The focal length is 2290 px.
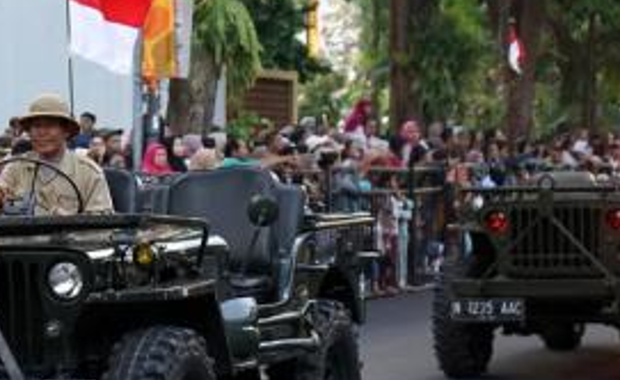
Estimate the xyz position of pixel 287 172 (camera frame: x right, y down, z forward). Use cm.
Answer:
(-21, -16, 2133)

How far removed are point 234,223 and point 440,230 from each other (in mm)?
15704

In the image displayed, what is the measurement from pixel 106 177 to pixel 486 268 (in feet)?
19.7

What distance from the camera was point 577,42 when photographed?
46.6 meters

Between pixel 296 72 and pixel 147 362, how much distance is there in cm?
3391

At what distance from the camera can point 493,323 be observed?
52.7ft

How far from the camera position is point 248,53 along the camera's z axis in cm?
2546

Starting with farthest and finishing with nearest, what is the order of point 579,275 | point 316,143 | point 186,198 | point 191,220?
point 316,143
point 579,275
point 186,198
point 191,220

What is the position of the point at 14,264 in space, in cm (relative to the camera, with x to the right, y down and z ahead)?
(-118, 30, 916)

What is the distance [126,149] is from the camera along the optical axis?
22977 mm

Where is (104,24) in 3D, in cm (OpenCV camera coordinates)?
(-188, -152, 2098)

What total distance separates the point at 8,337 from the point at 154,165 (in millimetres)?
12103

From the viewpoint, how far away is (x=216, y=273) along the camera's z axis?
10.1 metres

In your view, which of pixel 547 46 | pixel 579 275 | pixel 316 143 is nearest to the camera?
pixel 579 275

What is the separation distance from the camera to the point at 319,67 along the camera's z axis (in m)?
45.1

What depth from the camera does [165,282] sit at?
949 centimetres

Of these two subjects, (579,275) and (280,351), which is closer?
(280,351)

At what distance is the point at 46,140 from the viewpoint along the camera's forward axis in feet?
34.0

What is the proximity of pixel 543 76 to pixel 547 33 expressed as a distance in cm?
471

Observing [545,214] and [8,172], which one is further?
[545,214]

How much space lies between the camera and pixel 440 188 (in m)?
26.7

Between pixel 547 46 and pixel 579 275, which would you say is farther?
pixel 547 46

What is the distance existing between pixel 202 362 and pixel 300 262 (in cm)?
190
